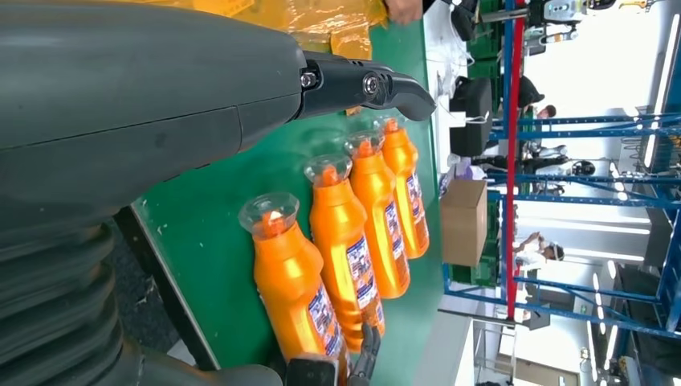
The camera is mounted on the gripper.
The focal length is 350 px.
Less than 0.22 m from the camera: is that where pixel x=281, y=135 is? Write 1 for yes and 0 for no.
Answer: 0
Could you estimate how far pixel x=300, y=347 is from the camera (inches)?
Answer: Close to 15.7 in.
